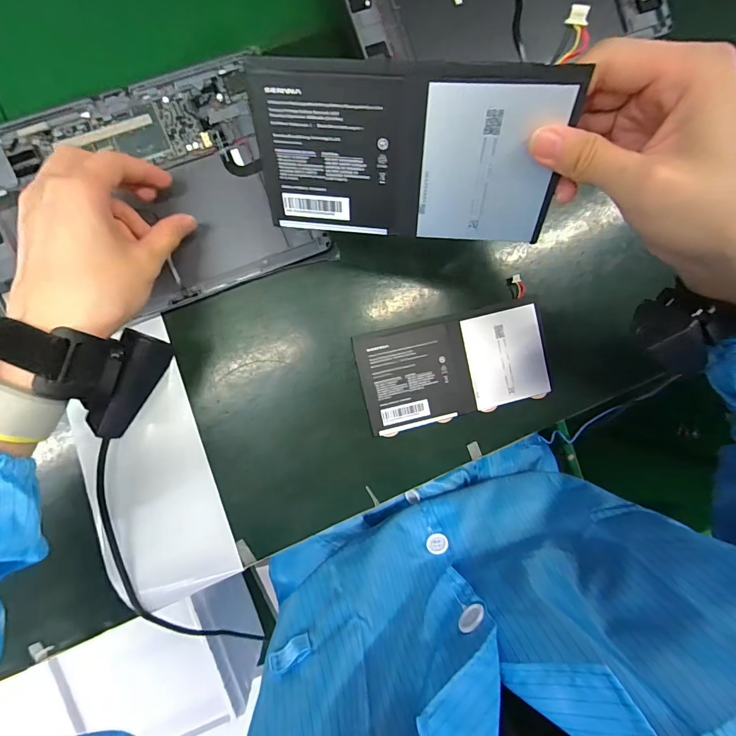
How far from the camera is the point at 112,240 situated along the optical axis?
22.6 cm

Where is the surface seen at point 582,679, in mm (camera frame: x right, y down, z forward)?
(100, 145, 177)

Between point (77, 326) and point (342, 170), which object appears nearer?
point (77, 326)

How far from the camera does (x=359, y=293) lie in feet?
1.086

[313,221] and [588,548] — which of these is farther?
[588,548]

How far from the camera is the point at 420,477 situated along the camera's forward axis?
35.5cm

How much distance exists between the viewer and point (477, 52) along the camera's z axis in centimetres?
30.5

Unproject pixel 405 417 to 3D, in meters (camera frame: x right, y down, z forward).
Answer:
(0.034, 0.044, 0.342)

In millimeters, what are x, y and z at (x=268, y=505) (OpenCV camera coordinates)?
(-86, 119, 337)

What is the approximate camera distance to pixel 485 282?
34.3 centimetres

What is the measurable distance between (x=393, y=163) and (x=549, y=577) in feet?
0.980

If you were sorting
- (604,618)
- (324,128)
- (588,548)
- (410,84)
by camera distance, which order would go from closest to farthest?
1. (410,84)
2. (324,128)
3. (604,618)
4. (588,548)

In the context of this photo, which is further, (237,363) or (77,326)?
(237,363)

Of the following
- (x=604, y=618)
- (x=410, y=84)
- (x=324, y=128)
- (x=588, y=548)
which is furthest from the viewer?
(x=588, y=548)

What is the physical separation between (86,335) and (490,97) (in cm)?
24.4

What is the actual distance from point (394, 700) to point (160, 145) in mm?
432

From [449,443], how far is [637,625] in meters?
0.174

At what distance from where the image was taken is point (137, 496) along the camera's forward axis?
0.311 metres

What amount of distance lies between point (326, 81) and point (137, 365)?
20.0 cm

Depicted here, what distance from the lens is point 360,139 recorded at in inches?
8.50

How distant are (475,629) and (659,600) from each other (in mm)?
114

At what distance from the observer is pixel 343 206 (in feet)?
0.803

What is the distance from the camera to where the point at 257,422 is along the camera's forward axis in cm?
33.4
